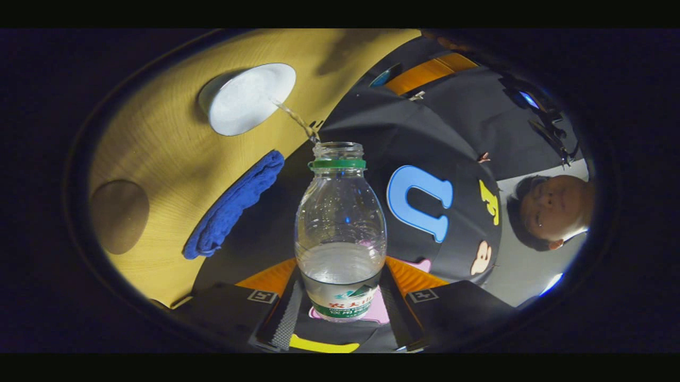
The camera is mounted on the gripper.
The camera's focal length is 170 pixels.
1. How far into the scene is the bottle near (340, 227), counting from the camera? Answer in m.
Somewhere near 0.100m.
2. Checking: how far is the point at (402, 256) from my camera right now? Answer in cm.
The depth is 55.3cm.
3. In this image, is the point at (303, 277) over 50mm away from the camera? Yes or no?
yes
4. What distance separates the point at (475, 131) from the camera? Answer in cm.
Looks like 59.4cm.
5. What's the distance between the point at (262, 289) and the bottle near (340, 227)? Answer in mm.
roughly 70mm
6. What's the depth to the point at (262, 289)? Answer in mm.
The point at (262, 289) sits about 85mm away.
